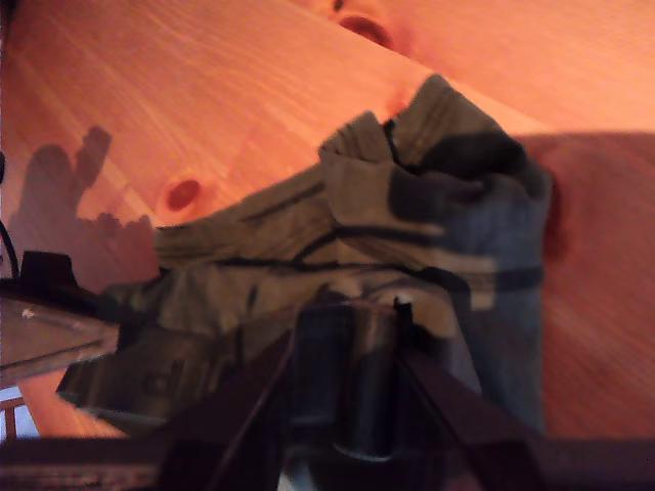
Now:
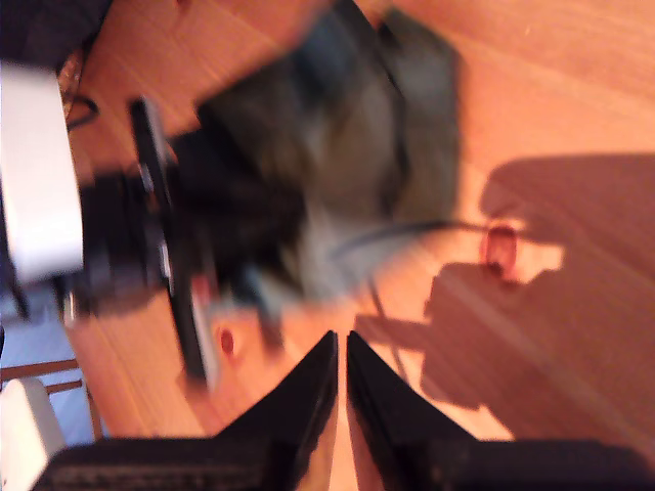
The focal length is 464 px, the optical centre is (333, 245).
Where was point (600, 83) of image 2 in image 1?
out of view
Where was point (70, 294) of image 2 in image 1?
moved
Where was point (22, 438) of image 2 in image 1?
out of view
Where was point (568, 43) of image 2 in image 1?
out of view
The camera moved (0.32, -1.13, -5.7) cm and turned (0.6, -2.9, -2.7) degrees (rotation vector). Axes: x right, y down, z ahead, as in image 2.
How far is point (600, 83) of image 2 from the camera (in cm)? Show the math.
Same point in image 1: out of view, so can't triangulate
Depth ≈ 20.6 cm
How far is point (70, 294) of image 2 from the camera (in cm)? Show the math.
Same point in image 1: it moved, so can't triangulate
Depth ≈ 23.0 cm
